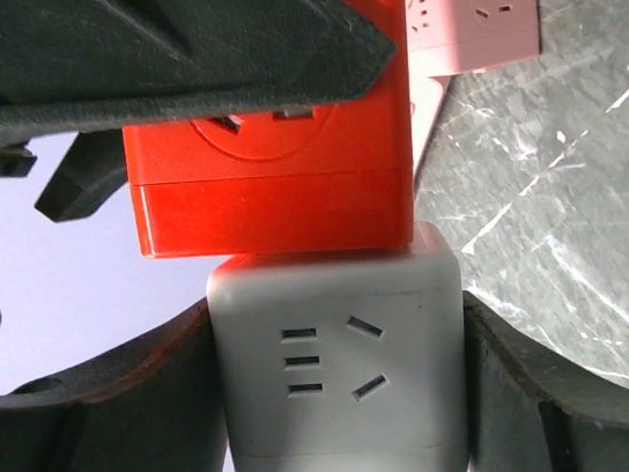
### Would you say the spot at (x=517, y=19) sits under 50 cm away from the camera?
Yes

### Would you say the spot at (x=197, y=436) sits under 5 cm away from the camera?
No

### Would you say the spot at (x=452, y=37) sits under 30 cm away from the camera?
Yes

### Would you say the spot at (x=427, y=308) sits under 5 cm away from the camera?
No

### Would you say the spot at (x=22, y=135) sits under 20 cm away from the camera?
Yes

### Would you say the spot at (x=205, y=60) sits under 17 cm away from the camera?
Yes

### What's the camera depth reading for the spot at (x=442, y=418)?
About 10.7 cm

